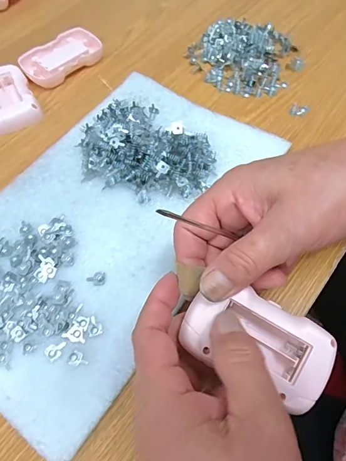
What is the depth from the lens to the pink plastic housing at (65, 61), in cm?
40.1
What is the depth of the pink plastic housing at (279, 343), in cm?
20.5
